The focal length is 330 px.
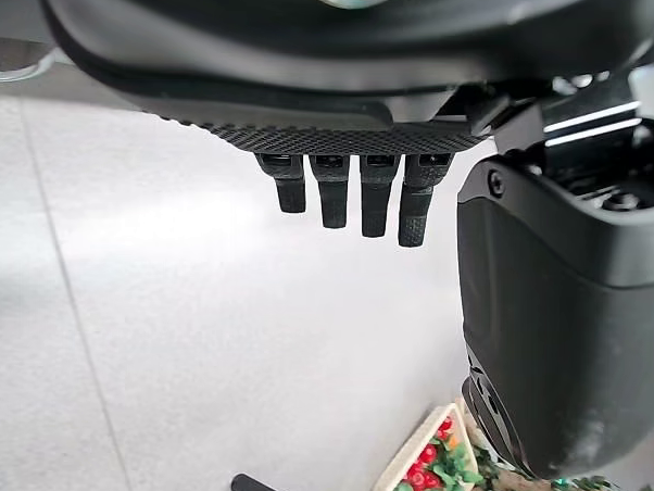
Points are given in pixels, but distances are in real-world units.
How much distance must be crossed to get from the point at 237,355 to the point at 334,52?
76.1cm

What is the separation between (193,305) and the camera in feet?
2.253

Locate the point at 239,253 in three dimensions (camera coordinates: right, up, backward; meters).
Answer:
(-0.199, -0.019, -0.778)

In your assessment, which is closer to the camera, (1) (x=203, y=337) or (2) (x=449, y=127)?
(2) (x=449, y=127)

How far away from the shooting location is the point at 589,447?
65 mm

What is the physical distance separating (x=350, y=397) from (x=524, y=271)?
100.8 centimetres

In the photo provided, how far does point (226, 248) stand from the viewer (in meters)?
0.755

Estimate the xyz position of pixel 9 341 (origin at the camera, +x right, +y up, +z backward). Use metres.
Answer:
(-0.447, -0.136, -0.494)

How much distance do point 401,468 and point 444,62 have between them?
123.0 centimetres

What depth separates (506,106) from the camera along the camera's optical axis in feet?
0.197

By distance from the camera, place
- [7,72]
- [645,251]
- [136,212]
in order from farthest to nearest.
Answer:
[136,212]
[7,72]
[645,251]

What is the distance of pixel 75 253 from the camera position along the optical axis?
563 mm

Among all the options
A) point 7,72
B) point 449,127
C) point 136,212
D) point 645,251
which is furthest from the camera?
point 136,212

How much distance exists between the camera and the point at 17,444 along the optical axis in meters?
0.482

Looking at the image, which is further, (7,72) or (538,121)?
(7,72)

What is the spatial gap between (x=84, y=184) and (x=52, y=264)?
5.49 inches

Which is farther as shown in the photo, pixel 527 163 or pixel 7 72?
pixel 7 72

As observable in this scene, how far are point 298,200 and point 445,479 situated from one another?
1317 mm

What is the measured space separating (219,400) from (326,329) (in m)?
0.339

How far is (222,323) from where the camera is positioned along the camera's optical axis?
723mm

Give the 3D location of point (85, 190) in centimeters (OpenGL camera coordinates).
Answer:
(-39.9, 9.0, -58.6)

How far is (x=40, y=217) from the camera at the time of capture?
53.9 centimetres

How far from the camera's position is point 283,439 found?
2.581 ft
